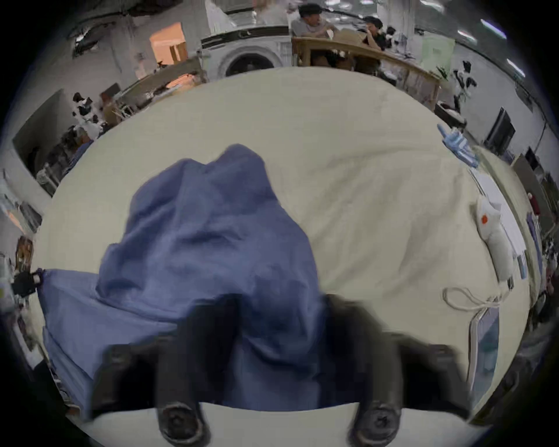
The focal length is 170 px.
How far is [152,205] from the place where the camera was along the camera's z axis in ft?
0.613

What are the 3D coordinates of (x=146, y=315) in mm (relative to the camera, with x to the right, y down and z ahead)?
(-161, 111, 138)

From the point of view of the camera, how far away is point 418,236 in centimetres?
12.5

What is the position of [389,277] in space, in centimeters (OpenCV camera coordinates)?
(8.9, 4.4, 11.1)

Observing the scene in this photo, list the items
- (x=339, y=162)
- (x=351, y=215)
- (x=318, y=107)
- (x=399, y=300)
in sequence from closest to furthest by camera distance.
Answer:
(x=399, y=300) < (x=351, y=215) < (x=339, y=162) < (x=318, y=107)

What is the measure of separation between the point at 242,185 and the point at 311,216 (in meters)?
0.103

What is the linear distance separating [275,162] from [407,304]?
7.51 inches

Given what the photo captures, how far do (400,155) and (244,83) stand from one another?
51.0cm

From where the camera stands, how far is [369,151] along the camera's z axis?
7.29 inches

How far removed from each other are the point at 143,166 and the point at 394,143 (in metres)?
0.410

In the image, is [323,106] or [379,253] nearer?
[379,253]

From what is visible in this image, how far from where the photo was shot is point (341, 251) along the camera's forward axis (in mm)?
125

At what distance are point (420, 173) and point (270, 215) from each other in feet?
0.711

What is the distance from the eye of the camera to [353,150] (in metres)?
0.185

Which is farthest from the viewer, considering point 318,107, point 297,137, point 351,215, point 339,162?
point 318,107

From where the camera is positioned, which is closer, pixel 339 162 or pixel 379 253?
pixel 379 253

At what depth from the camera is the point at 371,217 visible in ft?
0.452

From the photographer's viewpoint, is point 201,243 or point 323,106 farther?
point 323,106

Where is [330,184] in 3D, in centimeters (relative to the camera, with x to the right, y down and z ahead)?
(5.1, -3.9, 15.8)

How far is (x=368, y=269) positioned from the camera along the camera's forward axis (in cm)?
11.6

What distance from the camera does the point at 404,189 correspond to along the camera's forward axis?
0.502 ft

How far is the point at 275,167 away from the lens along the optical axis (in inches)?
6.82

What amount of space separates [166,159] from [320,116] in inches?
10.13
